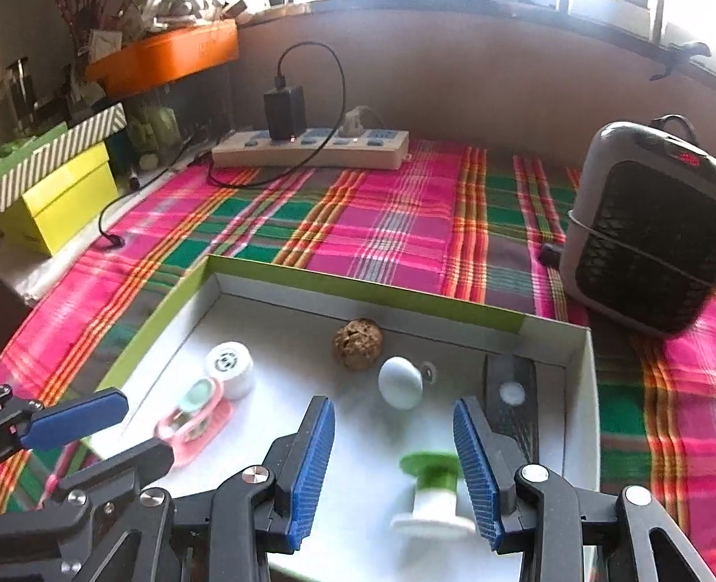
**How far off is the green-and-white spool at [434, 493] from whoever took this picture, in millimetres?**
118 mm

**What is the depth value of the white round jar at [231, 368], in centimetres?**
17.7 cm

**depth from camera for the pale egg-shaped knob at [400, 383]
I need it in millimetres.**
166 mm

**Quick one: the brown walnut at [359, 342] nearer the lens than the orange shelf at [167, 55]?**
yep

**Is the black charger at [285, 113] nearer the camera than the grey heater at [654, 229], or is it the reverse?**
the grey heater

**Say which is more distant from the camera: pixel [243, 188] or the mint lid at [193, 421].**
pixel [243, 188]

